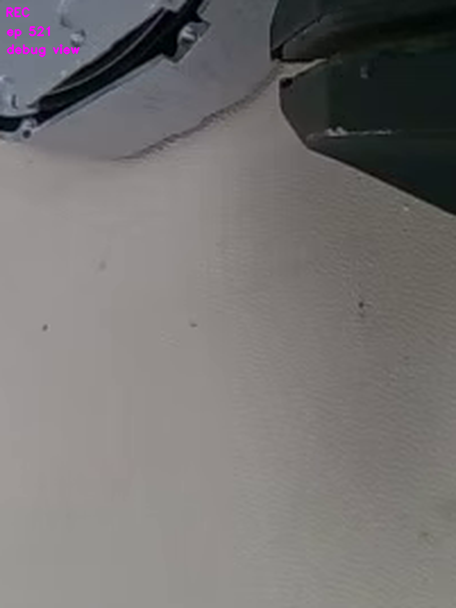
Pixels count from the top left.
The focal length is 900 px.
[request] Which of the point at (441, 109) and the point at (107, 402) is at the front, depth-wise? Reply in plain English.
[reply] Comparing the point at (441, 109) with the point at (107, 402), the nearer to the camera is the point at (441, 109).
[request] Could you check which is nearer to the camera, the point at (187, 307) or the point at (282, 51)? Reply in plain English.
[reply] Of the point at (187, 307) and the point at (282, 51), the camera is closer to the point at (282, 51).
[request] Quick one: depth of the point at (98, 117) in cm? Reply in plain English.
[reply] The distance between the lens and the point at (98, 117) is 13.5 centimetres.
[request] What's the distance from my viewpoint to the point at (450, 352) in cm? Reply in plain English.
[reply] Looking through the camera, the point at (450, 352) is about 12.9 centimetres away.
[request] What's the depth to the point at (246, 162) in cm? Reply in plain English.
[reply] Relative to the camera, the point at (246, 162) sits at a depth of 14.8 centimetres.
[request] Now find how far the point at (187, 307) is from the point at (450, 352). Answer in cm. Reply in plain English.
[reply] The point at (187, 307) lies at a distance from the point at (450, 352) of about 4.6 centimetres.
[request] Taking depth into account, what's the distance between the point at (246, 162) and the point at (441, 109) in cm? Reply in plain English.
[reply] The estimated distance from the point at (441, 109) to the point at (246, 162) is 8.5 centimetres.
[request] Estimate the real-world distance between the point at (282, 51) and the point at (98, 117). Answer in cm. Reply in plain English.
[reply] Taking depth into account, the point at (282, 51) and the point at (98, 117) are 4.4 centimetres apart.
